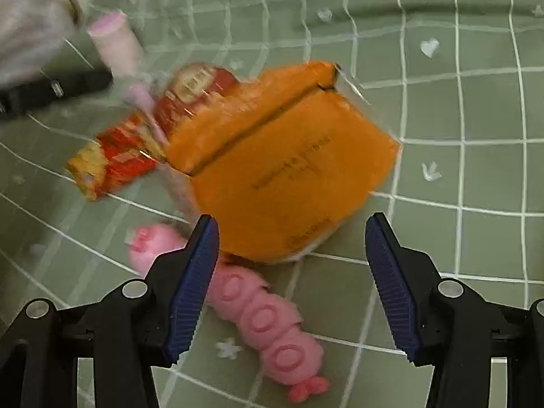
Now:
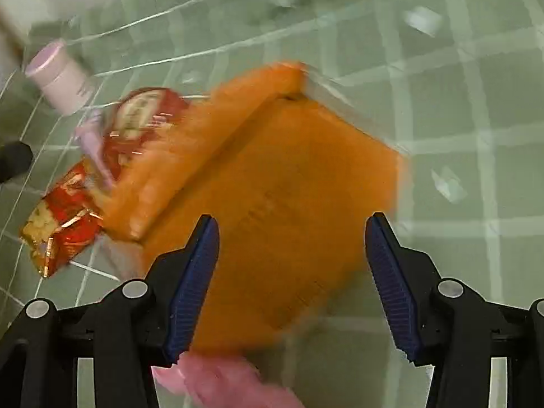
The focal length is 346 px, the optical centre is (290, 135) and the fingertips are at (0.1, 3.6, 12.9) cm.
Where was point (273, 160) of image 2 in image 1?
[305, 129]
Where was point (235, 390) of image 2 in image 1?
[248, 293]
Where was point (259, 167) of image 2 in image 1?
[294, 133]
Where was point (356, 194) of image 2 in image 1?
[361, 164]
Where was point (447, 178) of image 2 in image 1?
[431, 167]
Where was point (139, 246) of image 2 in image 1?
[189, 177]
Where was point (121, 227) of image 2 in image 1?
[177, 160]
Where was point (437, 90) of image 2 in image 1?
[434, 103]
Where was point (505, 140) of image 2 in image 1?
[481, 145]
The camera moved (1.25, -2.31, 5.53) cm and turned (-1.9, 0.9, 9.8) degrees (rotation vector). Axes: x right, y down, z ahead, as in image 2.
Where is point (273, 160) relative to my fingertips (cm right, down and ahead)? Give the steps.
Match in image 1: (305, 129)
Lens distortion: small
Without the rotation = (305, 129) rotated by (1.9, -0.9, -9.8) degrees = (297, 116)
Disparity in y = 116 - 160 = -44 px
Pixels from centre = 116 - 135 = -19 px
Depth = (focal length * move down - pixels from centre * move ahead) / disparity = (346 * (-2.31) - (-19) * 5.53) / (-44) = (-799.26 - (-105.07)) / (-44) = -694.19 / (-44) = 15.8 cm
Right of the camera = (x - centre x) * depth / focal length = (273 - 290) * 15.8 / 346 = -0.8 cm
Down from the camera = (y - centre y) * depth / focal length = (160 - 135) * 15.8 / 346 = 1.1 cm
From the fingertips = (right, down, depth) - fingertips = (-0.8, 1.1, 15.8) - (0.1, 3.6, 12.9) = (-0.9, -2.5, 2.9) cm
Would the fingertips close on that exact spot? no
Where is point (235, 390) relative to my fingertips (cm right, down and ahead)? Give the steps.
Match in image 1: (248, 293)
Lens distortion: too large to triangulate
Estimated depth ~ 11.3 cm
Right of the camera ~ -2.3 cm
Down from the camera ~ 10.5 cm
From the fingertips = (right, down, depth) - fingertips = (-2.3, 10.5, 11.3) - (0.1, 3.6, 12.9) = (-2.4, 6.9, -1.6) cm
Would the fingertips close on that exact spot? no
